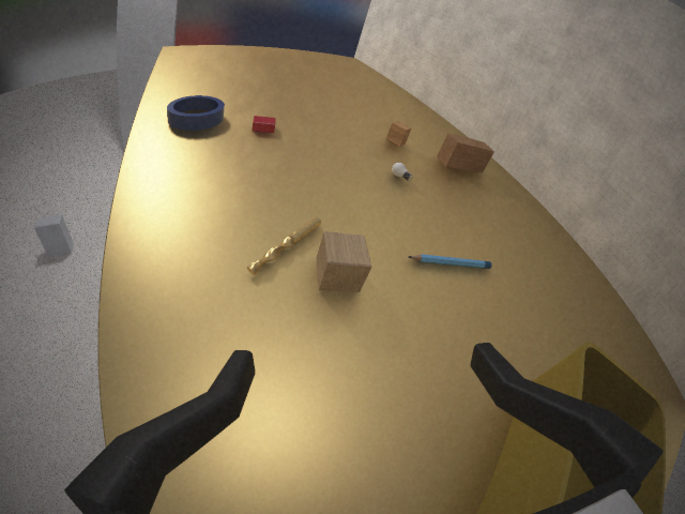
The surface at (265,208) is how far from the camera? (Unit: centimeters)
34.5 centimeters
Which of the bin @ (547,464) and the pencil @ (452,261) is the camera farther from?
The pencil
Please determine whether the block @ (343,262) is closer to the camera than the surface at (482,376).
No
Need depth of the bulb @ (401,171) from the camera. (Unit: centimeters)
45.6 centimeters
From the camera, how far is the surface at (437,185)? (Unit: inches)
19.2 inches
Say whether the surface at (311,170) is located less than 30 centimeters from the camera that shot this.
No
